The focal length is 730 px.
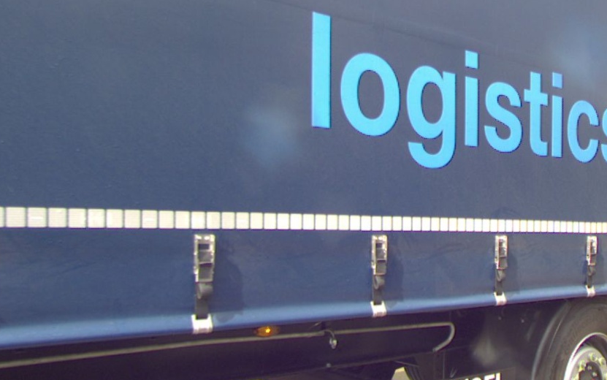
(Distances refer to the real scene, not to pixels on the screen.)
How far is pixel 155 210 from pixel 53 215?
0.29 meters

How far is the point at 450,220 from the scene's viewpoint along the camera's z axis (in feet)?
9.32

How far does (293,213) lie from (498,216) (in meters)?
1.05

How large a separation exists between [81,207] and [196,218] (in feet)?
1.13

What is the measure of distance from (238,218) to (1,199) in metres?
0.69

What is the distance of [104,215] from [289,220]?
0.64 meters

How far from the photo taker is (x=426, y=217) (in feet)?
8.98

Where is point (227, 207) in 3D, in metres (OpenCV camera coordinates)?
(-0.23, 0.06, 2.28)

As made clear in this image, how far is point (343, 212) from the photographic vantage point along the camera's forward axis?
254 cm

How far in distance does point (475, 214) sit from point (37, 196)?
170 centimetres

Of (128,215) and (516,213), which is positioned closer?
(128,215)

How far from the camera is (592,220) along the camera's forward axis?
138 inches

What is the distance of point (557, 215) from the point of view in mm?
3265

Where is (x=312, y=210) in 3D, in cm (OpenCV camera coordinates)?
(3, 7, 246)

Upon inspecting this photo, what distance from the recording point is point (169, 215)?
2.14 m

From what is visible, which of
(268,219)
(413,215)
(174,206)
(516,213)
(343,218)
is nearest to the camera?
(174,206)

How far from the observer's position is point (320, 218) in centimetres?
246

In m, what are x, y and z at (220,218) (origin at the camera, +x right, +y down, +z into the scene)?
(-0.25, 0.09, 2.26)

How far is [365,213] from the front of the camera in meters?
2.60

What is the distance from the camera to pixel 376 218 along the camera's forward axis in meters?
2.62

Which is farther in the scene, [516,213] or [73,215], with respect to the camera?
[516,213]

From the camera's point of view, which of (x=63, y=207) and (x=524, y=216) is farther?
(x=524, y=216)

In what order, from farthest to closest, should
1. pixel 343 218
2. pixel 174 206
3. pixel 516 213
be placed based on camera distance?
pixel 516 213, pixel 343 218, pixel 174 206
